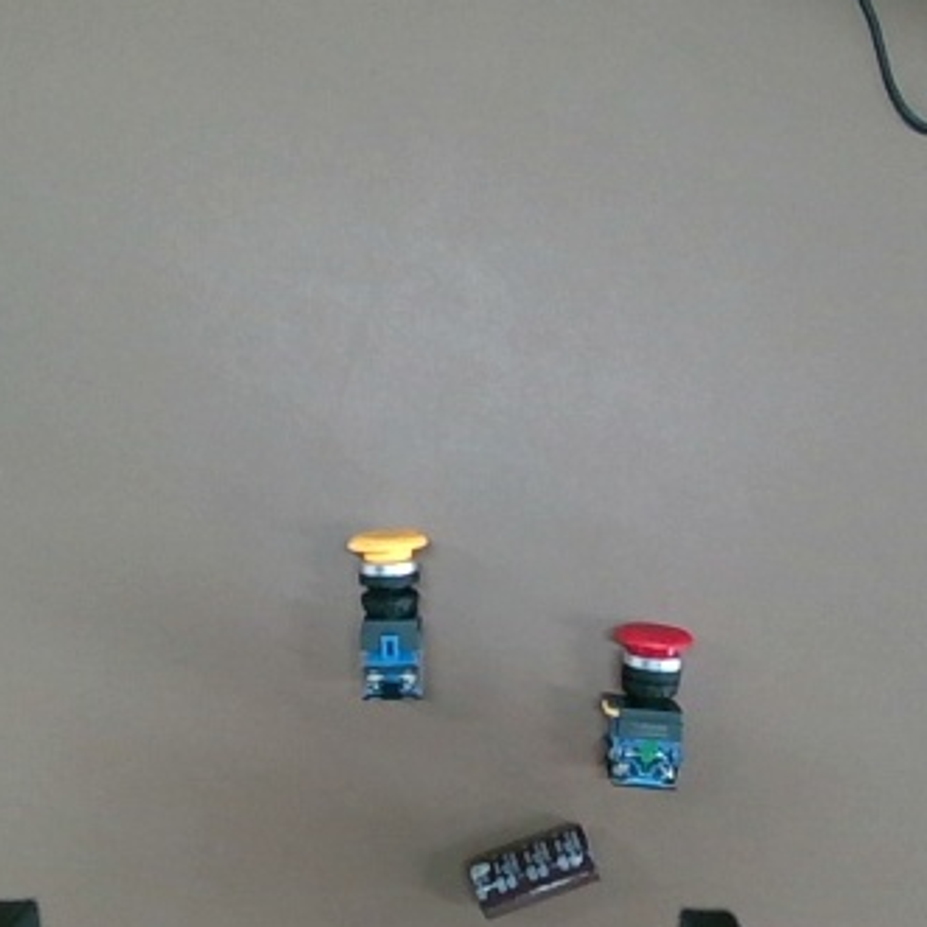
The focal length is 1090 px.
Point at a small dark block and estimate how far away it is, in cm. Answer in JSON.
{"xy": [550, 861], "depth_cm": 53.5}
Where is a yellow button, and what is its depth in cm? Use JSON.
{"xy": [382, 544], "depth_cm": 51.9}
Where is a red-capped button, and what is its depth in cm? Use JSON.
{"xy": [642, 637], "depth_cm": 53.3}
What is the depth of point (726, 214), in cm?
54.0
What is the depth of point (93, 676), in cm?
56.0
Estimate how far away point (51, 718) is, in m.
0.561
